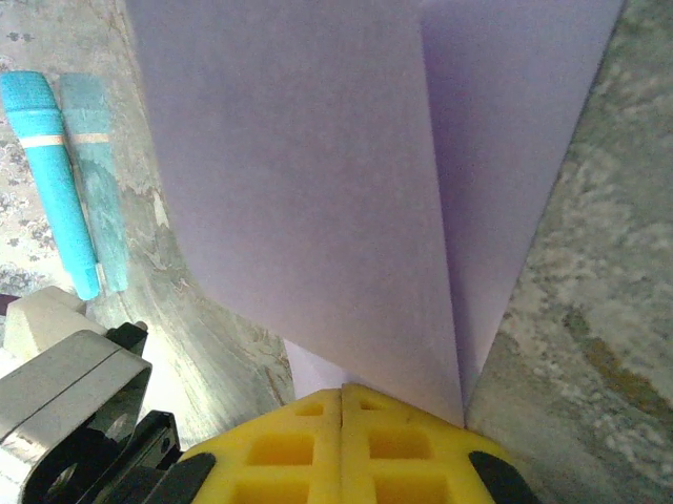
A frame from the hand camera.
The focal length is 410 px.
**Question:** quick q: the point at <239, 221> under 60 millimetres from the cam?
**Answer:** No

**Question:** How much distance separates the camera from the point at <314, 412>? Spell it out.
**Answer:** Eighty-one millimetres

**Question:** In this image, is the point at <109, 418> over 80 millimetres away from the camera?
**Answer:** Yes

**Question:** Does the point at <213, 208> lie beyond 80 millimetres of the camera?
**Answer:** Yes

